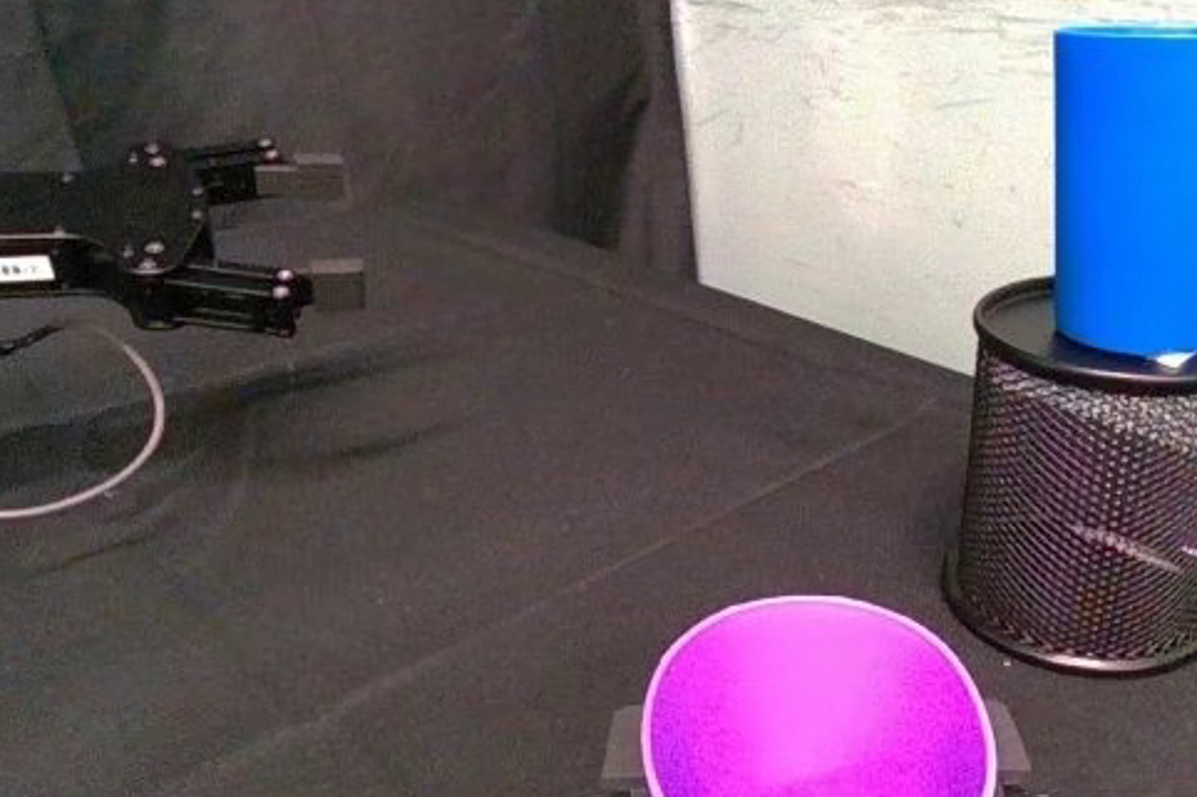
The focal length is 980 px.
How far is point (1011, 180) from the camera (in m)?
0.765
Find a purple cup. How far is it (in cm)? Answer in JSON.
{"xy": [815, 731], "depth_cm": 17.1}
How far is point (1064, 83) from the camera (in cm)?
25.5
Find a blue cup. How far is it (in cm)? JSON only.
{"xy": [1168, 110], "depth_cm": 23.4}
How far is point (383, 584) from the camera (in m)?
0.342
